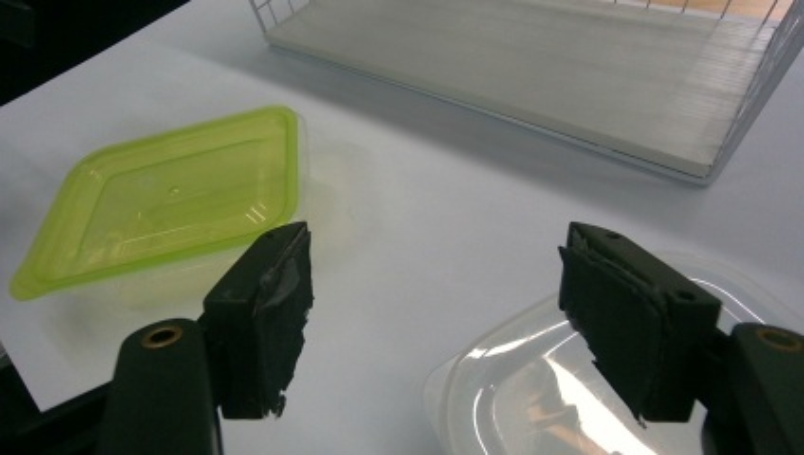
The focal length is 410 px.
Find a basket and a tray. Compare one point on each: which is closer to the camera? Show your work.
Basket: at (740, 122), depth ≈ 20.4 cm
Tray: at (162, 207), depth ≈ 28.4 cm
Comparison: 20.4 < 28.4
Answer: basket
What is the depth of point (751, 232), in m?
0.21
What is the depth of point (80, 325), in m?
0.25
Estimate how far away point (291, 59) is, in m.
0.39
